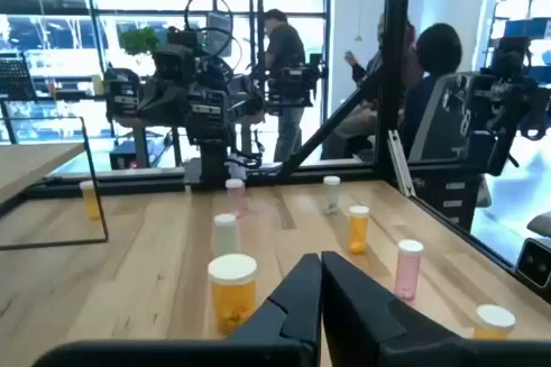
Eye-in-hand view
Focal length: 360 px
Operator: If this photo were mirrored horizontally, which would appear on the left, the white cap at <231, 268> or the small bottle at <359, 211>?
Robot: The small bottle
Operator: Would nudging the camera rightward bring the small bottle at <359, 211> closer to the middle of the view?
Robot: Yes
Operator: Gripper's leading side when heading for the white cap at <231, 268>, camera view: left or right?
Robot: Left
